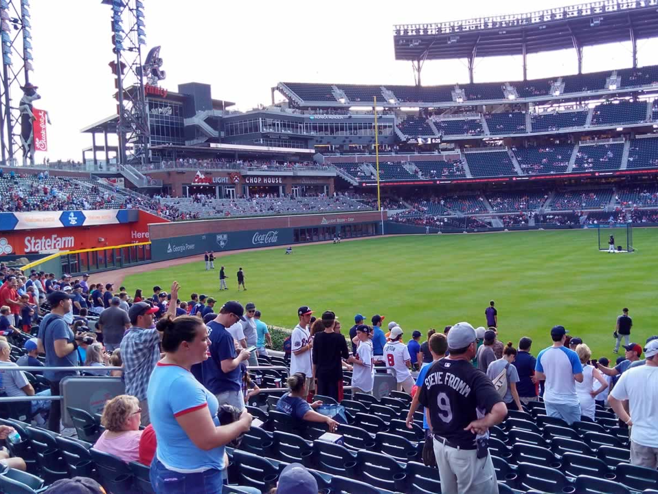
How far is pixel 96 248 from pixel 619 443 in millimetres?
38819

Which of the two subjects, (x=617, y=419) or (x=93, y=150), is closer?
(x=617, y=419)

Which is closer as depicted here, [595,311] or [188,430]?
[188,430]

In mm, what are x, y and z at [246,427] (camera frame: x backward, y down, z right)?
(-3410, 1042, -472)

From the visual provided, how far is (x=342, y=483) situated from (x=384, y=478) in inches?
36.0

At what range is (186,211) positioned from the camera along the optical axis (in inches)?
2112

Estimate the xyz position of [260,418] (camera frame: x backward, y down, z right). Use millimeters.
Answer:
(-7227, 2097, -828)

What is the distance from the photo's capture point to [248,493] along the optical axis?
4.13 meters

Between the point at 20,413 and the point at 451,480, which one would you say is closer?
the point at 451,480

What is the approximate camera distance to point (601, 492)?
15.2 ft

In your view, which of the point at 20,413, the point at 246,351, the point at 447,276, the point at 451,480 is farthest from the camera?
the point at 447,276

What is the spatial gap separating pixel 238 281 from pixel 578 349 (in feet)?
69.5

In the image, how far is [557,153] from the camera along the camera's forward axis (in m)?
69.5

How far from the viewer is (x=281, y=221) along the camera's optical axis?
56.4 m

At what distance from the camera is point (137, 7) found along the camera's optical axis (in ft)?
189

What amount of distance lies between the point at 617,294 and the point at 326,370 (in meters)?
17.8

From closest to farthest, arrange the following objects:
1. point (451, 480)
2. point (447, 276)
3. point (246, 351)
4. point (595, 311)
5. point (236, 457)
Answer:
point (451, 480) < point (236, 457) < point (246, 351) < point (595, 311) < point (447, 276)

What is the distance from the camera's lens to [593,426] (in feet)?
25.7

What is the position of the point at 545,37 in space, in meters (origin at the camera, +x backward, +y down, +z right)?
(-68.19, -25.09, 25.93)

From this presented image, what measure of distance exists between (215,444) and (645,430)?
409cm

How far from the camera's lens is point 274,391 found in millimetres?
9209

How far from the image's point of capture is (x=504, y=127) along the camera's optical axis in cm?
7431

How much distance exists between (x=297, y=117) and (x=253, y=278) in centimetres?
4586
